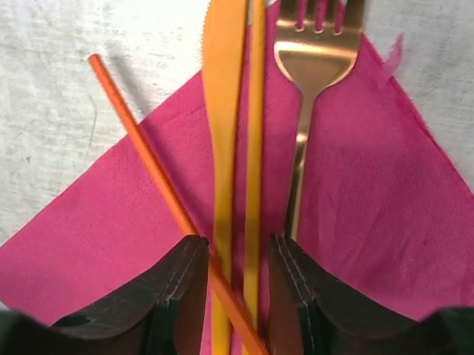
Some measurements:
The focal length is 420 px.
Which way the napkin near (393, 223) moves to reach the fork near (316, 53), left or right in the image: left.
Considering only the image's vertical axis, the way the napkin near (393, 223) lies from the fork near (316, 53) is down.
